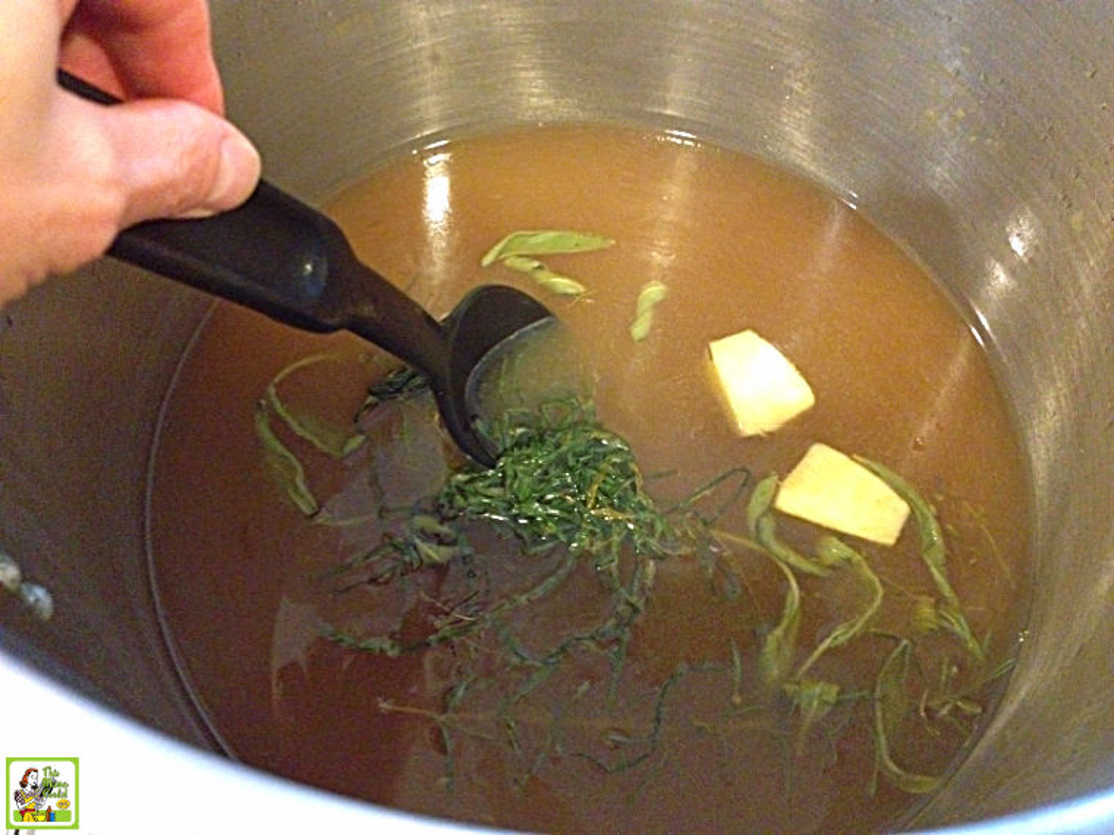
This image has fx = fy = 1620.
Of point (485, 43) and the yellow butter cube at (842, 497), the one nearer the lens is the yellow butter cube at (842, 497).
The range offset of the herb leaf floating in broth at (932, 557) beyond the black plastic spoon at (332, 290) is 8 cm.
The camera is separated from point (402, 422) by 49 cm.
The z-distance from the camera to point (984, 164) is 54 cm.
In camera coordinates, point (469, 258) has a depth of 54 cm.
